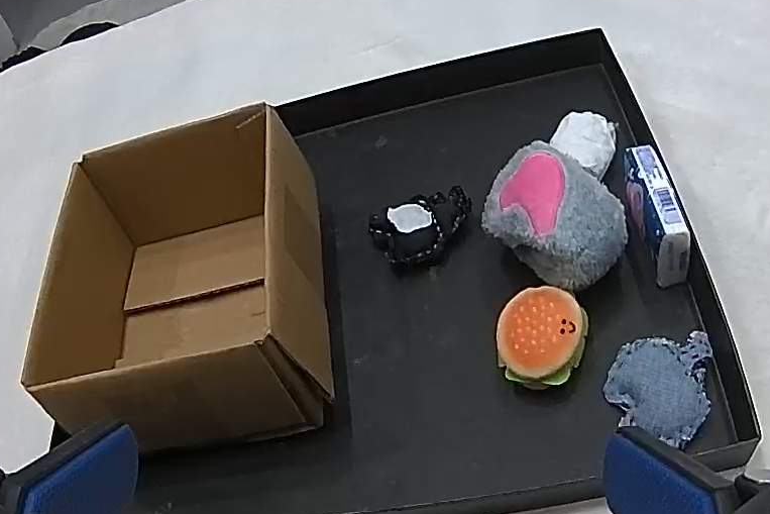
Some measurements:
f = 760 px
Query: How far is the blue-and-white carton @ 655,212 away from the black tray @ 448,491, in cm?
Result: Around 19.2 cm.
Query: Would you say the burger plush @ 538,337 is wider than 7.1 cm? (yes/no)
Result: No.
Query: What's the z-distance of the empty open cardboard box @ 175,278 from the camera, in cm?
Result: Around 52.6 cm.
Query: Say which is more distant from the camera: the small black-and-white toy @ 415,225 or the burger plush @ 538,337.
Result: The small black-and-white toy.
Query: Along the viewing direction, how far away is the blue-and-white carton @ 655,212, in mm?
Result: Around 404 mm.
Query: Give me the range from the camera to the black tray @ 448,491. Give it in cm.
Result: Around 38.6 cm.
